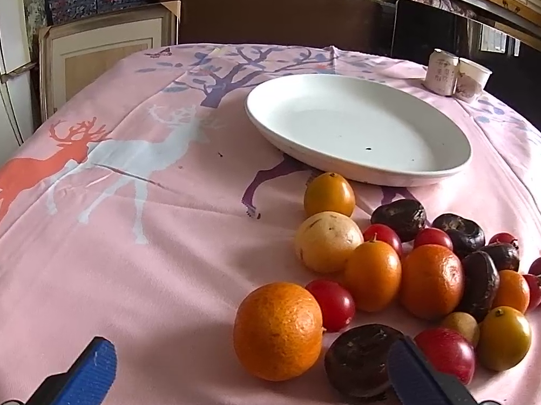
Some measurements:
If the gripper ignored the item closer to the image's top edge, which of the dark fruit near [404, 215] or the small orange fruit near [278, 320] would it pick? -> the small orange fruit
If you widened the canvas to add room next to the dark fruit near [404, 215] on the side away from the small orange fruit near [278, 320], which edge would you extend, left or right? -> right
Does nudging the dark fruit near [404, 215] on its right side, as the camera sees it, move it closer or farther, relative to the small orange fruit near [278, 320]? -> closer
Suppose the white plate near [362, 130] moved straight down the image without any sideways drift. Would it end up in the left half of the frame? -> no
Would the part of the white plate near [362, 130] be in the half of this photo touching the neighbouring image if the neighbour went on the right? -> yes
